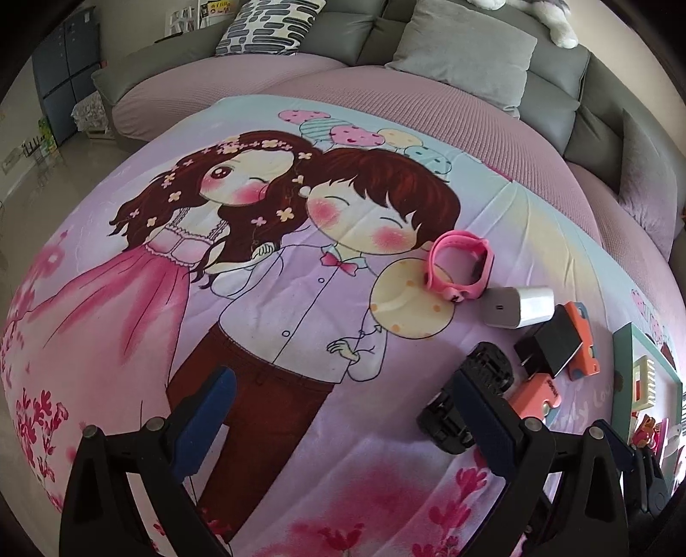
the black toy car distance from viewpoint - 11.3 centimeters
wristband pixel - <461, 265>
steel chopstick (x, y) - Not in view
